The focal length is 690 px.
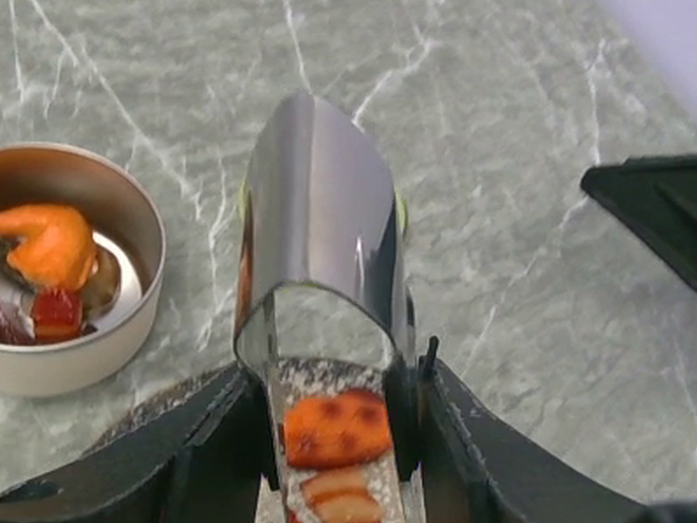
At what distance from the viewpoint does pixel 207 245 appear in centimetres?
42.4

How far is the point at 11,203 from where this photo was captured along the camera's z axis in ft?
1.184

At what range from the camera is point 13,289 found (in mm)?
367

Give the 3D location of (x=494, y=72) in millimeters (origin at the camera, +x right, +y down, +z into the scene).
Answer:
(130, -167, 609)

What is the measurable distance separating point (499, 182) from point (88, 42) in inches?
12.41

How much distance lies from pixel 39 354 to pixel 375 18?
42.0 centimetres

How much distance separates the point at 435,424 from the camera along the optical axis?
0.107m

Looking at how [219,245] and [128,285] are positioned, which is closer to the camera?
[128,285]

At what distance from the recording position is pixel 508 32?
64.9 centimetres

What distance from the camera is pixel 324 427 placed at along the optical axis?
35.4 centimetres

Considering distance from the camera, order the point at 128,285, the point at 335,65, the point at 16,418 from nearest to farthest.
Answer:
the point at 16,418 → the point at 128,285 → the point at 335,65

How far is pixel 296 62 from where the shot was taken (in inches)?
21.13

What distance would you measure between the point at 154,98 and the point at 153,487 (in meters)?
0.433

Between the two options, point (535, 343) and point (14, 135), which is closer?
point (14, 135)

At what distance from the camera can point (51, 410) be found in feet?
1.136

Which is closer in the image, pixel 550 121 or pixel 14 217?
pixel 14 217

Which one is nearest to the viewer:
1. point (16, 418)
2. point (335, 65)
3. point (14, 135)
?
point (16, 418)

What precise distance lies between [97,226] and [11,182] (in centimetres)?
4.9

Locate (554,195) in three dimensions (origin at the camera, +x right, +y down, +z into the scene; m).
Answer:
(0.165, -0.053, 0.546)

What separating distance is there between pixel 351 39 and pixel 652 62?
34.6cm

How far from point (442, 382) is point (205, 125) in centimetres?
38.9

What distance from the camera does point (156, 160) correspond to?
17.62 inches

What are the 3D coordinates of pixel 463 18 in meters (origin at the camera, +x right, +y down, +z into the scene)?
(0.106, -0.225, 0.638)
